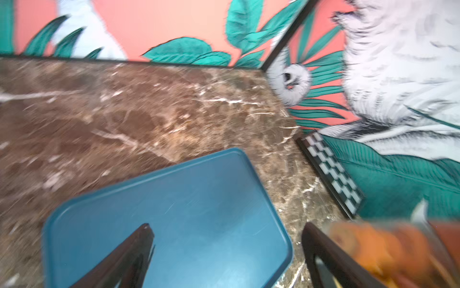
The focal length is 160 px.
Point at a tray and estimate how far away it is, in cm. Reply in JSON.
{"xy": [198, 199], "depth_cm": 32.5}
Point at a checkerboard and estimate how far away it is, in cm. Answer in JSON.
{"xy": [331, 171], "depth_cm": 55.4}
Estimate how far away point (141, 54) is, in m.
0.457
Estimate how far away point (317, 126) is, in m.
0.670
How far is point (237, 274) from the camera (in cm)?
29.2
